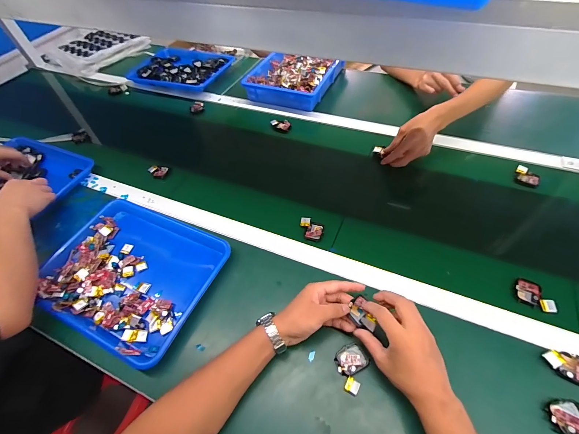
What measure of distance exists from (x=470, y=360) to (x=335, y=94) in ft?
2.616

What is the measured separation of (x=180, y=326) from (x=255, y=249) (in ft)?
0.599

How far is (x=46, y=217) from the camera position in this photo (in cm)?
63.9

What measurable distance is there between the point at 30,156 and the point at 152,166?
1.105ft

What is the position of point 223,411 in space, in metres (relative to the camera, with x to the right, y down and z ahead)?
(-0.090, 0.264, 0.385)

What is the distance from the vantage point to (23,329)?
455 mm

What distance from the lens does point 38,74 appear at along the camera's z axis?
1.138 metres

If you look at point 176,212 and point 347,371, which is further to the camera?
point 176,212

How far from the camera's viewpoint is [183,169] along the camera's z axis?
2.433 feet

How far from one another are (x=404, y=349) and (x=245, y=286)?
0.913ft

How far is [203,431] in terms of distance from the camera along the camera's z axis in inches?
14.65

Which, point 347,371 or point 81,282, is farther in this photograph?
point 81,282

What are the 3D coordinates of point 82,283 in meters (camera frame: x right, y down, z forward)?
(-0.380, 0.122, 0.522)

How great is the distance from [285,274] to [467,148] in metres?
0.522

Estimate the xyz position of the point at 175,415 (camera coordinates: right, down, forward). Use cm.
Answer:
(-14.5, 25.2, 36.0)

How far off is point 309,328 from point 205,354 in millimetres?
183

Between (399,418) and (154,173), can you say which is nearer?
(399,418)

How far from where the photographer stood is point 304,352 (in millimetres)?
449

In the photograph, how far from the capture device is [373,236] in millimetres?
598

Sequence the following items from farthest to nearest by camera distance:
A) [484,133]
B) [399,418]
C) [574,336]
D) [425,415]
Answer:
[484,133], [574,336], [399,418], [425,415]

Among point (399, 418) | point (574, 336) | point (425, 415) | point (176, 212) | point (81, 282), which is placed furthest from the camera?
point (176, 212)

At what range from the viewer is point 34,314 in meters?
0.470

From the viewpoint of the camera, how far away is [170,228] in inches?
22.71
